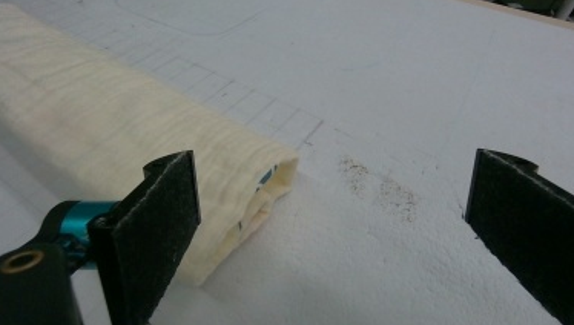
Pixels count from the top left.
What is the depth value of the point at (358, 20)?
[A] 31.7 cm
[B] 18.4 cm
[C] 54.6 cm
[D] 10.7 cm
A
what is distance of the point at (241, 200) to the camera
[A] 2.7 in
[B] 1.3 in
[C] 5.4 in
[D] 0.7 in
C
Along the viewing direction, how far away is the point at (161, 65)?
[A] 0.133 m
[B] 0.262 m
B
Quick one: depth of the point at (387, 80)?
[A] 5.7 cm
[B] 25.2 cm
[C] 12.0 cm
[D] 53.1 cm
B
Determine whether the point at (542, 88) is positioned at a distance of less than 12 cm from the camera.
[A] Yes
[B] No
B
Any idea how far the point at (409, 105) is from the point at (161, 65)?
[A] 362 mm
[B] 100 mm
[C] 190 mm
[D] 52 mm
C
